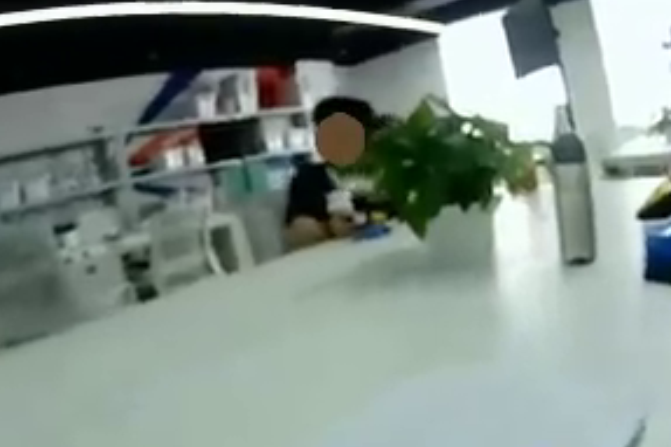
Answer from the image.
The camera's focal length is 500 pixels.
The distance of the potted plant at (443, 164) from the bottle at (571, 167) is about 9.4 inches.
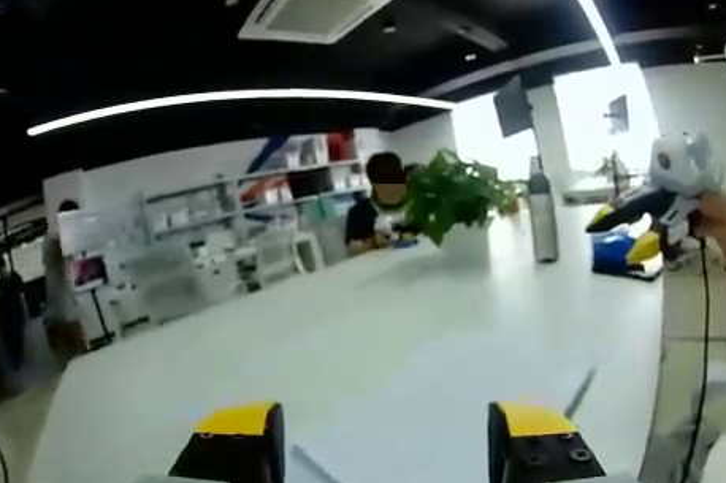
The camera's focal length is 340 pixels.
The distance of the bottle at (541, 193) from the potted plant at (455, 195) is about 9.1 inches.
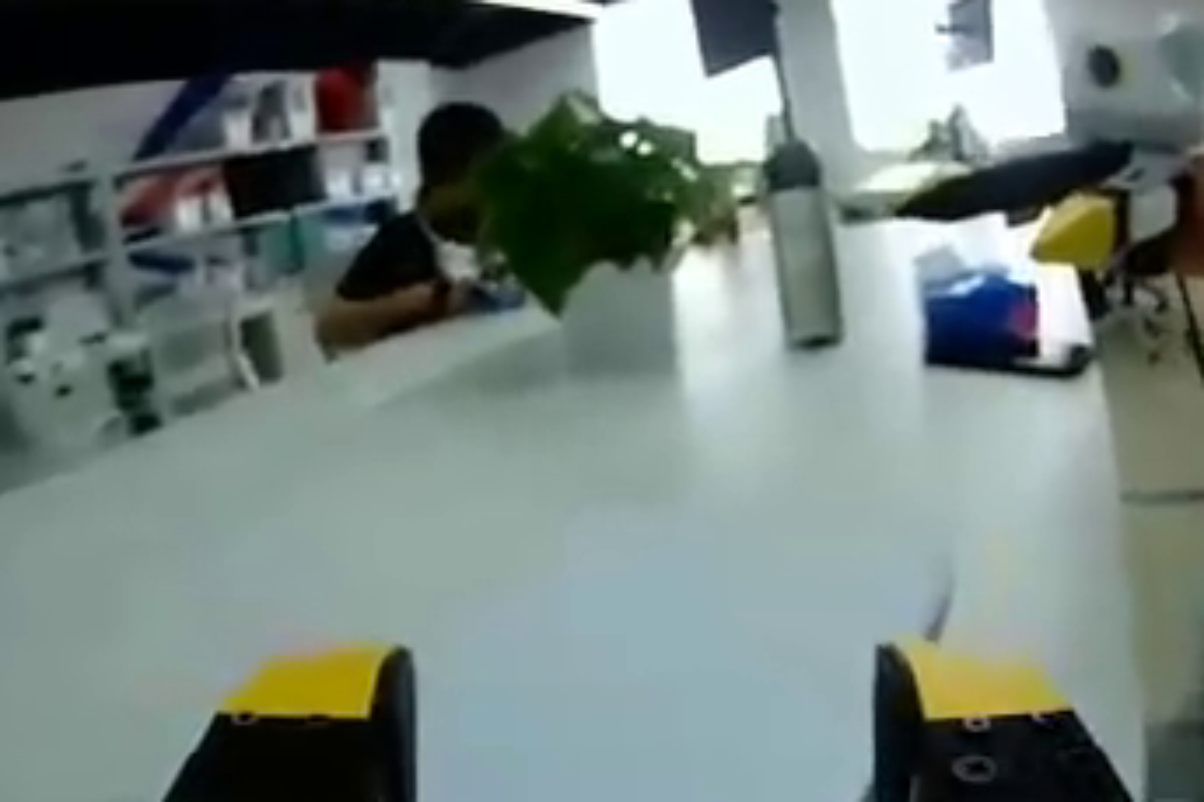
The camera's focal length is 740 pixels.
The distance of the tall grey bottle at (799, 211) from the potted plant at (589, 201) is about 9.4 inches.
